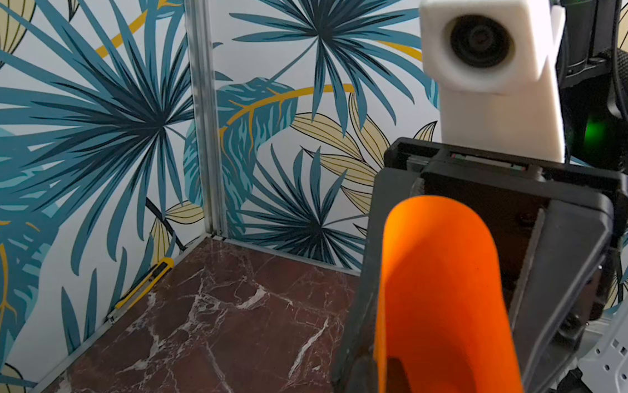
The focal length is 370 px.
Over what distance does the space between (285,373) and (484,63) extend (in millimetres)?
629

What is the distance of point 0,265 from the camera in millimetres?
581

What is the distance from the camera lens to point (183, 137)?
2.762 ft

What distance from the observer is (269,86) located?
0.789 metres

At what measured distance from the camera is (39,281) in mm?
637

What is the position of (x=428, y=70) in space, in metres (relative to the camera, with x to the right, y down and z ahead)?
(0.037, -0.038, 0.113)

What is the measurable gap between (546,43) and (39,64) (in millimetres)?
643

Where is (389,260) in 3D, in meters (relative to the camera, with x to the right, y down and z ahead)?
(0.020, 0.015, 0.097)

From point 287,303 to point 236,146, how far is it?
13.64 inches

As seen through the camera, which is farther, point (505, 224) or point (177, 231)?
point (177, 231)

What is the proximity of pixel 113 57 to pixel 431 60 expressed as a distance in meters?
0.673

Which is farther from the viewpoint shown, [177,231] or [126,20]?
[177,231]

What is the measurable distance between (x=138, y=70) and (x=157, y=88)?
0.052 meters

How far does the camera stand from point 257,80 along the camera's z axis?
31.23 inches

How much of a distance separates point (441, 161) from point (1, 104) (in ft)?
1.926

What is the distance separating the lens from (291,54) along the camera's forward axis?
74.0cm

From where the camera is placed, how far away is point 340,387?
4.82 inches

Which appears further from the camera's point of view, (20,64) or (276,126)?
(276,126)

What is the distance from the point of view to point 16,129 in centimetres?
55.5

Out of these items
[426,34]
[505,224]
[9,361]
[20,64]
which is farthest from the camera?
[9,361]

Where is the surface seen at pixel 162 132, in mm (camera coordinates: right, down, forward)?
(-290, -123, 788)

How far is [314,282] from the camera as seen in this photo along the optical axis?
2.683 ft

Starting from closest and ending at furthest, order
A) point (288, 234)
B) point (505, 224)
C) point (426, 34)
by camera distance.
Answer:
point (426, 34) → point (505, 224) → point (288, 234)
